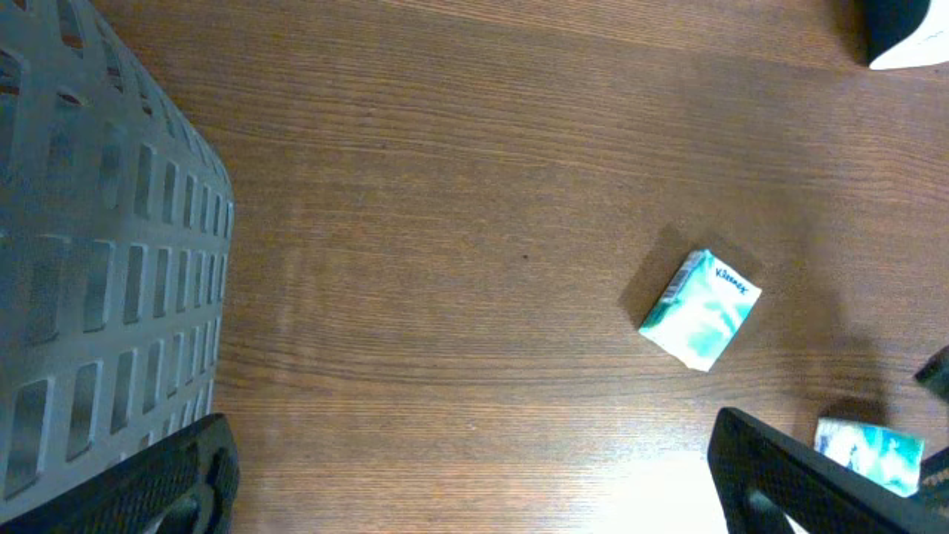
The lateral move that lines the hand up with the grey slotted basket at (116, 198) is 11.1 cm left.
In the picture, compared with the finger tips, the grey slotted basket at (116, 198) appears higher.
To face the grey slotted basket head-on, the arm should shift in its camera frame up.
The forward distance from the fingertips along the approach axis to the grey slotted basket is 7.2 cm.
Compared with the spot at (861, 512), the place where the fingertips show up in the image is higher.
